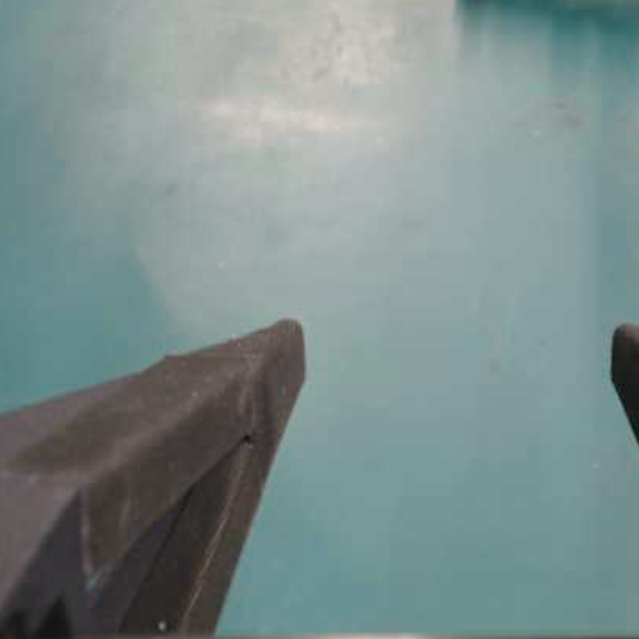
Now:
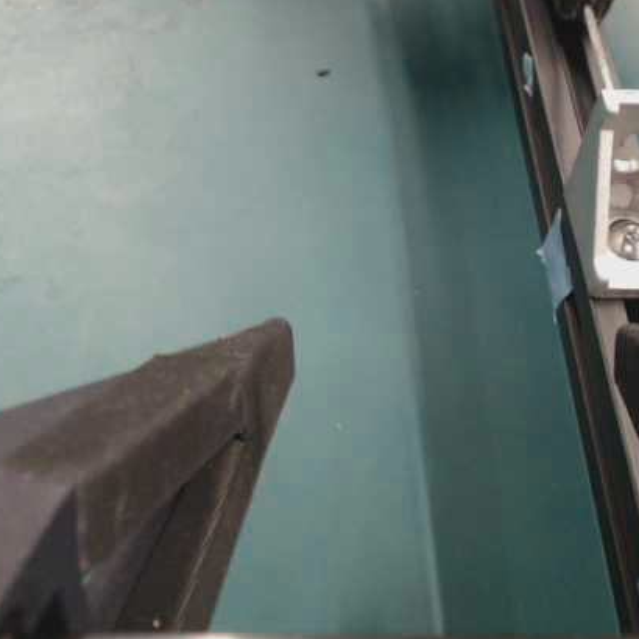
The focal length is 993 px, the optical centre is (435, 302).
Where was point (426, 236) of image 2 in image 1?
out of view
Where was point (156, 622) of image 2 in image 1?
on the gripper
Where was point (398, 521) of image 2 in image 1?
out of view
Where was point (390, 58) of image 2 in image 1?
out of view
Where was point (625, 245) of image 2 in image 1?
out of view
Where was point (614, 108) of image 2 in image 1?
out of view
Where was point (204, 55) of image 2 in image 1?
out of view
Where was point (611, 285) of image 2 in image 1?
out of view
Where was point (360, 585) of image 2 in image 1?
out of view
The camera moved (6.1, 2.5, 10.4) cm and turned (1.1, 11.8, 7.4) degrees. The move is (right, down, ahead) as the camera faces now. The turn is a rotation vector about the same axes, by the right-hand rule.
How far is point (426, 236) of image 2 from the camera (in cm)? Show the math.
Match in image 1: out of view, so can't triangulate
Depth by eye: about 23.9 cm
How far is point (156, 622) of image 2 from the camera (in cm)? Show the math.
Match in image 1: it moves with the camera, so can't triangulate
Depth by eye: about 12.2 cm
